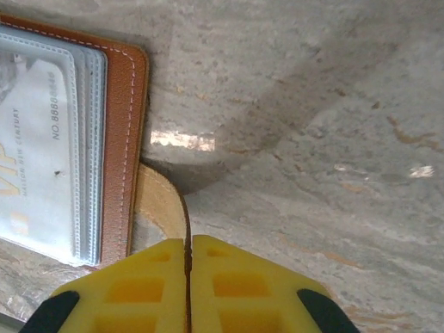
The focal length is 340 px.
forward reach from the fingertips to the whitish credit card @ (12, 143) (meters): 0.040
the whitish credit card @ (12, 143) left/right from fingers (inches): left: 2.5
